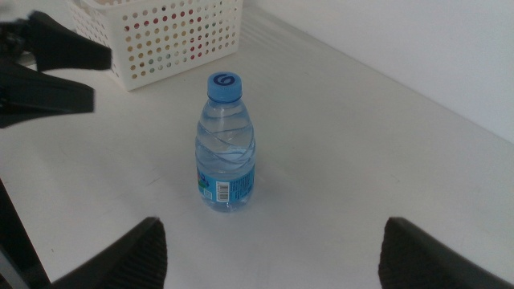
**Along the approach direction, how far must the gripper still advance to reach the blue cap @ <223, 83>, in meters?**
0.224

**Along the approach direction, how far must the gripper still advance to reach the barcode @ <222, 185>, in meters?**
0.240

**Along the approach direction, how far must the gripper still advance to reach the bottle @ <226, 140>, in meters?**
0.226

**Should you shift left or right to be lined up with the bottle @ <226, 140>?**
left

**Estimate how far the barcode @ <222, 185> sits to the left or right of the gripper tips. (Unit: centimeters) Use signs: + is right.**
-4.4

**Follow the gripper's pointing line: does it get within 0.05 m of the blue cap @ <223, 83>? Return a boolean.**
True

